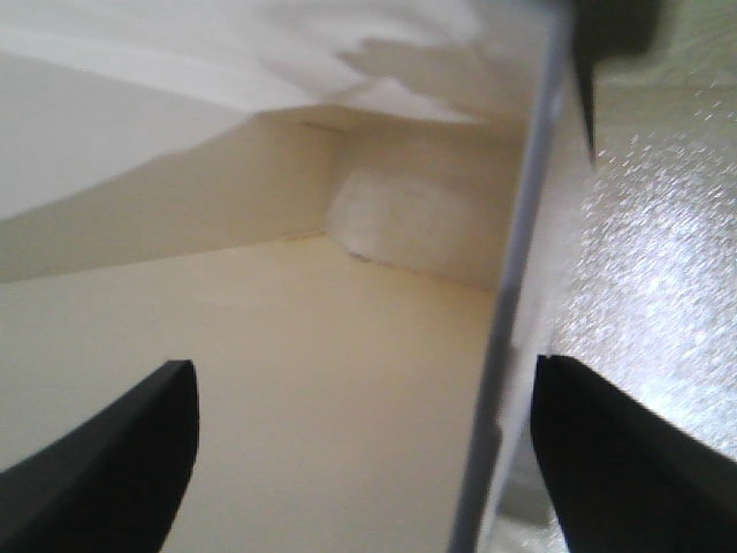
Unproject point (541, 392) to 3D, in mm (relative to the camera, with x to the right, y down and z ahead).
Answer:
(34, 26, 111)

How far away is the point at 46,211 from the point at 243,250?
16.5 cm

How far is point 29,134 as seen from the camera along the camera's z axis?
0.314m

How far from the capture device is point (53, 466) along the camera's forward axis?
0.078 metres

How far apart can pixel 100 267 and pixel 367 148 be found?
0.281m

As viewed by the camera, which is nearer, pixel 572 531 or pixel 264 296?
pixel 572 531

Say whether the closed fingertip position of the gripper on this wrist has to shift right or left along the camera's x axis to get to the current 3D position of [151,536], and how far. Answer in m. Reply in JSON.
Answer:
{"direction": "left", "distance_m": 0.034}

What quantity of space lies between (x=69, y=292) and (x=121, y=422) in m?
0.298

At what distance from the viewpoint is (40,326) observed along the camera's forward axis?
31.4 cm

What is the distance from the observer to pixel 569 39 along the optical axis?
37.6cm

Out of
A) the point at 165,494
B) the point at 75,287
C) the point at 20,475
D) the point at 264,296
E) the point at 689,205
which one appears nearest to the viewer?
the point at 20,475

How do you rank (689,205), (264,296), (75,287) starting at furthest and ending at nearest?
(689,205), (264,296), (75,287)

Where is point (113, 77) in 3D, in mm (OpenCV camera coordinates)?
(-148, -104, 334)

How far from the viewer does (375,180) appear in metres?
0.568

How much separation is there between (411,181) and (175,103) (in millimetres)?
245

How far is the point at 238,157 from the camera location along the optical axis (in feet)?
1.427

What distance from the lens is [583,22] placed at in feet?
1.232

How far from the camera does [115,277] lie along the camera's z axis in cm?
37.8

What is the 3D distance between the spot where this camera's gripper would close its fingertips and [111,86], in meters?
0.292

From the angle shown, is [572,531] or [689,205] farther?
[689,205]

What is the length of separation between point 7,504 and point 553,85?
0.164 m

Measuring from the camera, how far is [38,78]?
0.332 metres

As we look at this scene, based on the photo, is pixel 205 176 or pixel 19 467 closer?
pixel 19 467

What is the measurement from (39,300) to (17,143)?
0.090 metres

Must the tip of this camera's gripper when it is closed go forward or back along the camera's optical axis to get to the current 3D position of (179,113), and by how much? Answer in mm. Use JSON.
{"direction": "forward", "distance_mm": 257}

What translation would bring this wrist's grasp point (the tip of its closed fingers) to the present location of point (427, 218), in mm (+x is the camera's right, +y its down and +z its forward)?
(58, -68, 434)

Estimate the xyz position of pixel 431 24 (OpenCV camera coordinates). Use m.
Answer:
(0.022, -0.081, 0.200)
